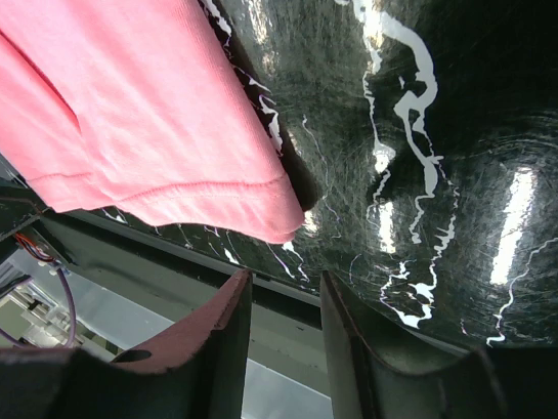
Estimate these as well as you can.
**Am I right that the surface at (x=213, y=270) is closer to the camera than the surface at (x=420, y=315), or not?**
no

**The surface at (x=499, y=107) nearer to the lens than the surface at (x=476, y=271)?**
yes

**the depth at the surface at (x=142, y=140)?**
17.4 cm

**What distance is the surface at (x=349, y=74) from the camera at?**
10.9 cm

**what is distance of the surface at (x=490, y=337) to the camera**
16.1 cm

